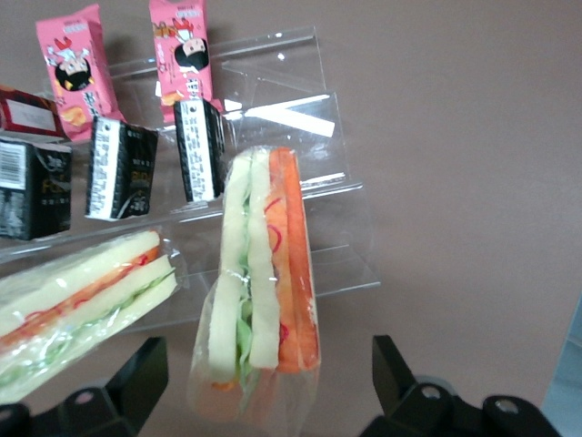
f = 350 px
> which way must the black packet located at [35, 170] travel sideways to end up centred in the photo?
right
> is the sandwich located at [64, 305] down or up from the black packet located at [35, 170] in the photo? one word answer
down
> Name the horizontal side of the gripper, as seen in the picture, where the sandwich located at [64, 305] is.
left
> If the gripper moves 20 millimeters straight forward, do its fingertips overshoot the position level with the sandwich located at [64, 305]?
no
